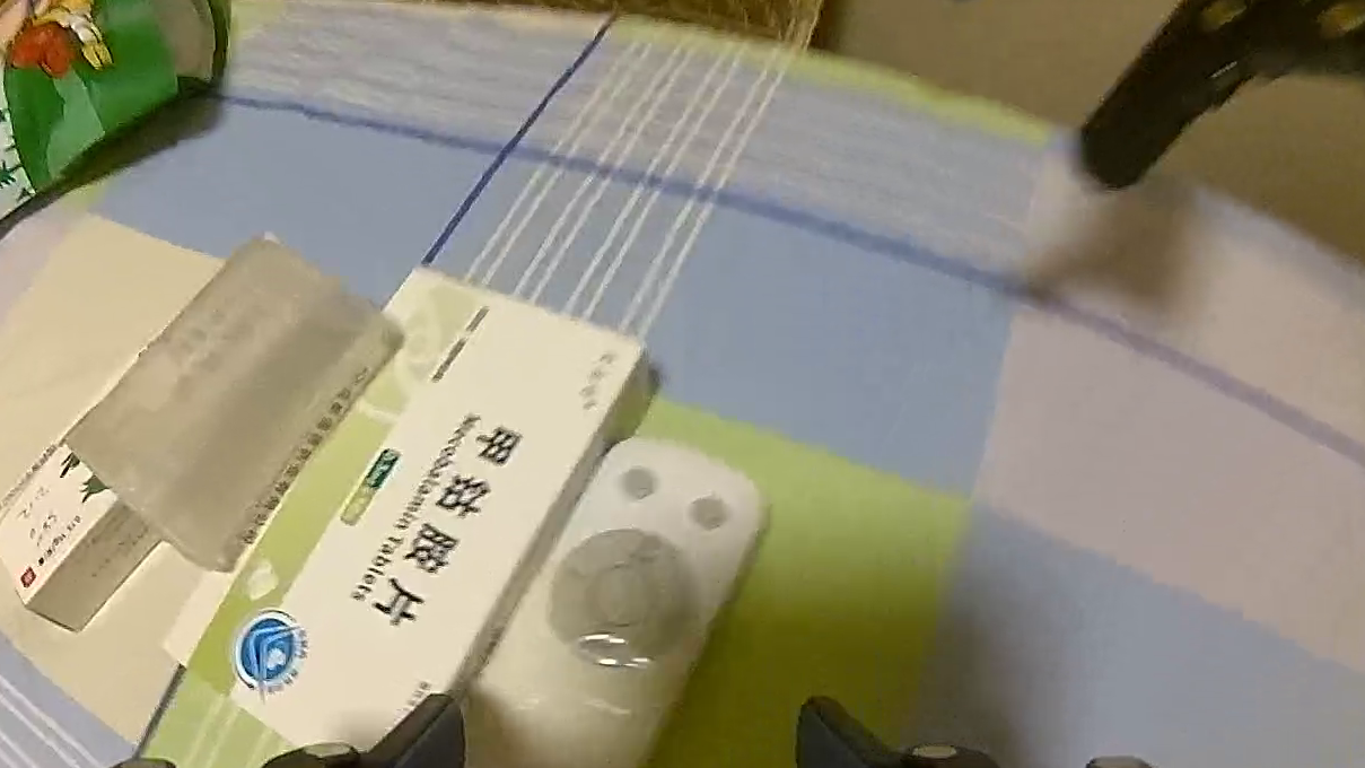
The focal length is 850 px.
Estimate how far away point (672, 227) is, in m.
0.244
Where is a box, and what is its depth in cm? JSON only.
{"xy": [374, 595], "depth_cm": 17.4}
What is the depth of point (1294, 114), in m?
0.532
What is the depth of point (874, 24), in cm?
70.4
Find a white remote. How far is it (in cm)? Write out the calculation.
Location: (575, 692)
Opposite edges: (499, 640), (662, 723)
Size in pixels = sqrt((662 - 499)^2 + (723 - 640)^2) = 183 px
Real size: about 3.9 cm
Distance = focal length * real size / size in pixels = 850 * 3.9 / 183 = 18.1 cm
